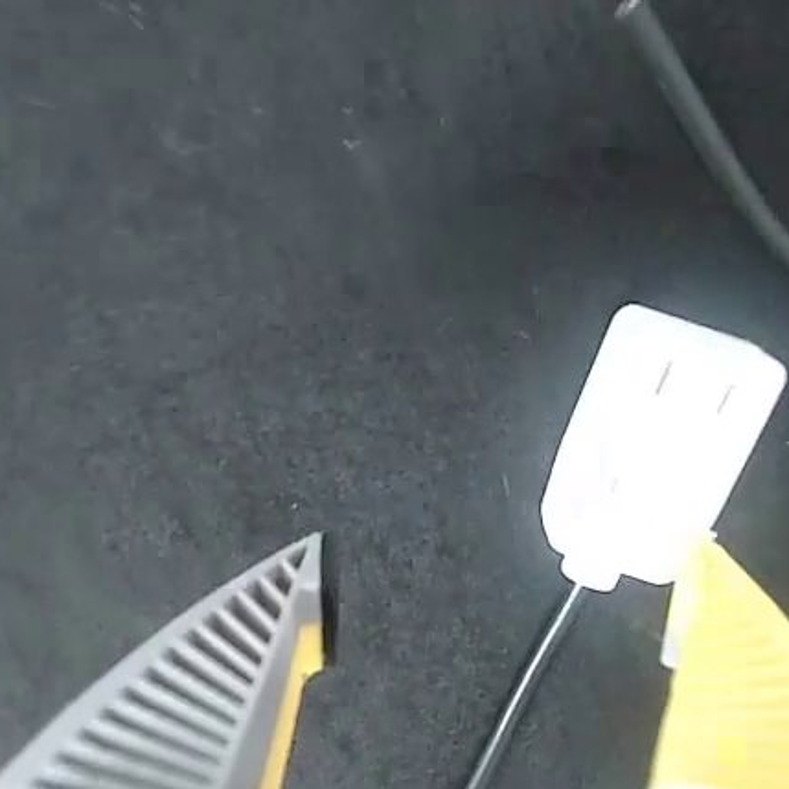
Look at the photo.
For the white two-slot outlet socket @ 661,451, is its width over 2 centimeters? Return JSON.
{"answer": true}

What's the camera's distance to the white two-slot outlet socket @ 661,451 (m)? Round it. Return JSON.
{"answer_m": 0.16}

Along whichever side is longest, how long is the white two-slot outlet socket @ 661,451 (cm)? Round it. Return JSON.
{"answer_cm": 6}

